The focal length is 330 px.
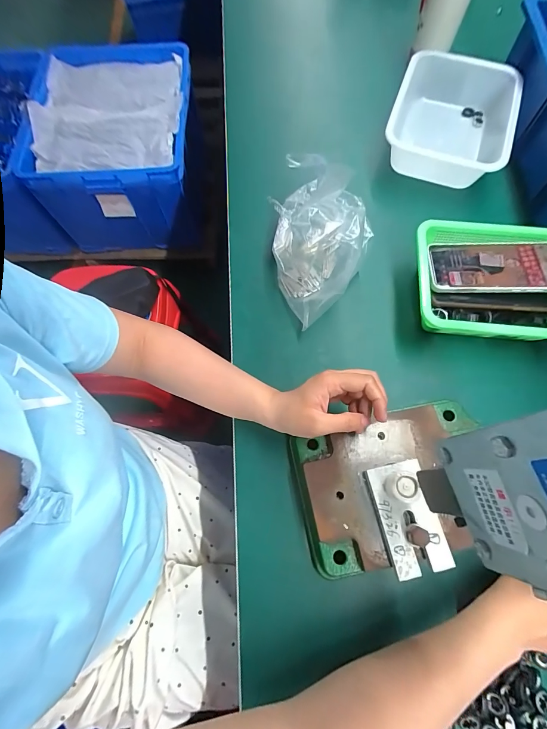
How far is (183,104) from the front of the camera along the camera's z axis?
1066mm

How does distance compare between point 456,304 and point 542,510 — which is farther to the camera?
point 456,304

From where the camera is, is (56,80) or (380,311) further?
(56,80)

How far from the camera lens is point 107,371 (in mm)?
401

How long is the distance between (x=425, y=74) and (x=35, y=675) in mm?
905

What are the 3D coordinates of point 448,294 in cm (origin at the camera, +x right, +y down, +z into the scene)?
(23.1, -9.2, 44.0)

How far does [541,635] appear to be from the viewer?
29.1 centimetres

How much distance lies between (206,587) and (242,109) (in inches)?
59.32

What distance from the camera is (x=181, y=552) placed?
509 millimetres

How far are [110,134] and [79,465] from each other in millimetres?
1175

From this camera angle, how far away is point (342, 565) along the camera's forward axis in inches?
13.50

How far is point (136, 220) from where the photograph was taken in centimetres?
113.1

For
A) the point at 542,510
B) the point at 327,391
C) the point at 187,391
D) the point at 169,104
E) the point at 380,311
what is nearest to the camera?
the point at 542,510

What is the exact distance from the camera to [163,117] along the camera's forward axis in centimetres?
105.7

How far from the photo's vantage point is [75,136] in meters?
1.051

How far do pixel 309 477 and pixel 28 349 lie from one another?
28.5 centimetres

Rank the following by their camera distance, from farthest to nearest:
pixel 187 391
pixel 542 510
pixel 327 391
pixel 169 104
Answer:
pixel 169 104 → pixel 187 391 → pixel 327 391 → pixel 542 510

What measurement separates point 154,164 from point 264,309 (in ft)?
2.555

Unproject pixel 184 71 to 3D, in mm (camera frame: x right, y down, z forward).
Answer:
(-301, -987, 1129)

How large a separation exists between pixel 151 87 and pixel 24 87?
1.411 ft

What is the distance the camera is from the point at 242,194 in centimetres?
150.2

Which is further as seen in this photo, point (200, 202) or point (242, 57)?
point (200, 202)

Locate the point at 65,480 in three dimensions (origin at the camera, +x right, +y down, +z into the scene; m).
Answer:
(-0.166, 0.093, 0.267)
